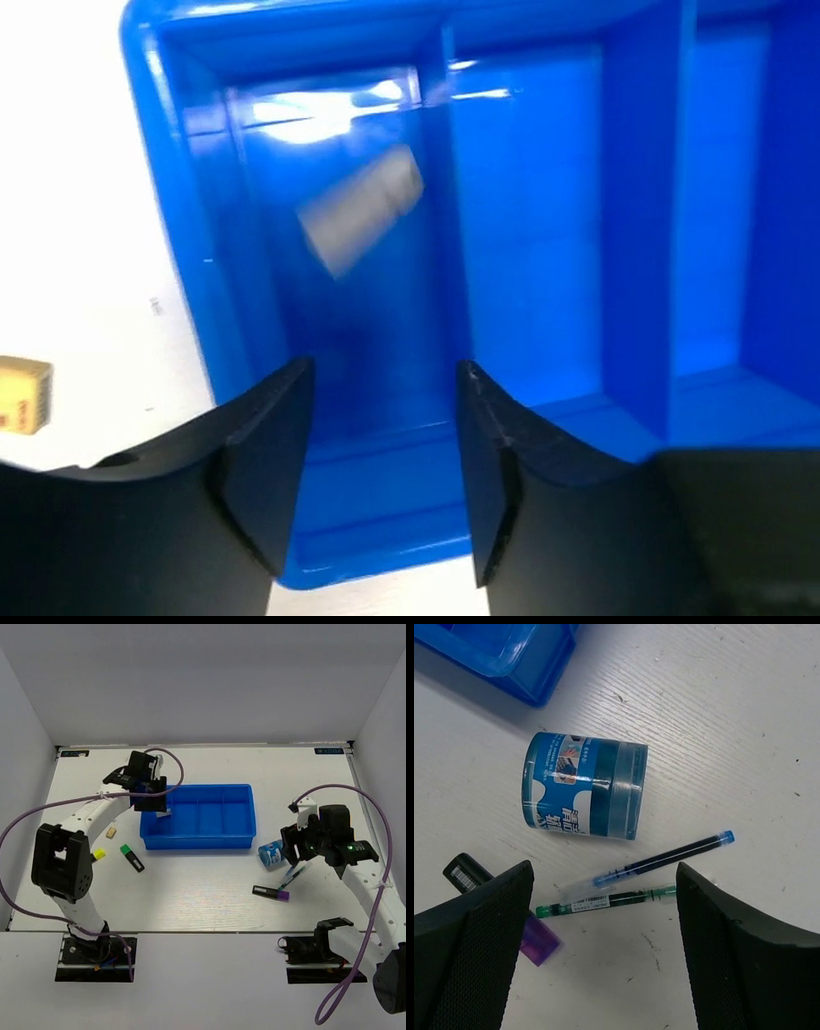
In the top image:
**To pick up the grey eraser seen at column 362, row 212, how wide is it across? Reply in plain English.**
0.030 metres

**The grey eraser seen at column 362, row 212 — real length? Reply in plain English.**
I'd guess 0.057 metres.

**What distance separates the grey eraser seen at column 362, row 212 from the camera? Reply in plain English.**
That's 0.216 metres.

